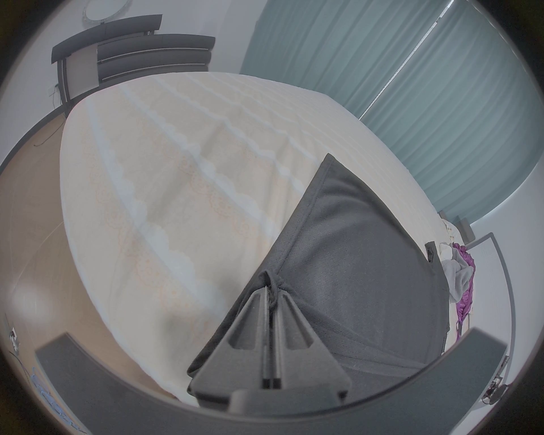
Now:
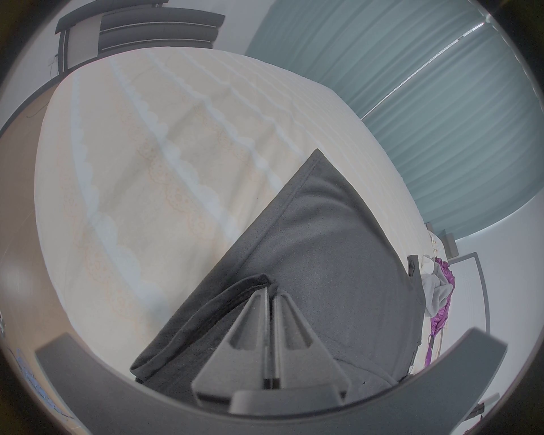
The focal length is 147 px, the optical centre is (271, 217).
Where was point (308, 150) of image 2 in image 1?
[320, 156]
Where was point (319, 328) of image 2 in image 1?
[357, 311]
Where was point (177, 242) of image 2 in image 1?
[227, 243]
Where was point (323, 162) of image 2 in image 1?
[336, 164]
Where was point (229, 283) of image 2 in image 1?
[278, 273]
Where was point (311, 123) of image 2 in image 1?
[317, 130]
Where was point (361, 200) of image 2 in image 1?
[374, 195]
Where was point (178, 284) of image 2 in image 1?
[232, 279]
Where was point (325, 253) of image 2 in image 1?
[351, 243]
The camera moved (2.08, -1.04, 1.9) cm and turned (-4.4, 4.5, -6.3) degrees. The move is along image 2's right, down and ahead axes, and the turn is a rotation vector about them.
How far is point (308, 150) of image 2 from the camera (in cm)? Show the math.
Same point in image 1: (320, 156)
Lens distortion: small
Without the rotation = (320, 156) rotated by (4.4, -4.5, 6.3) degrees = (316, 149)
Disparity in x = 316 - 308 = 8 px, too small to triangulate
Estimated depth: about 22.3 cm
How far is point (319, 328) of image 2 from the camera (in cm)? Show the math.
Same point in image 1: (357, 311)
Lens distortion: too large to triangulate
Estimated depth: about 11.4 cm
